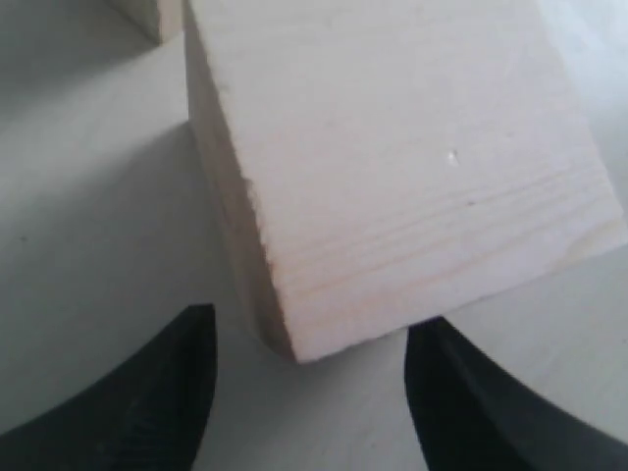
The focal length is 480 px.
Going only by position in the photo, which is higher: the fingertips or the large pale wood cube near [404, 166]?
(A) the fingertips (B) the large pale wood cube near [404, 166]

B

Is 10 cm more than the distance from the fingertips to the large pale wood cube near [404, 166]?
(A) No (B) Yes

B

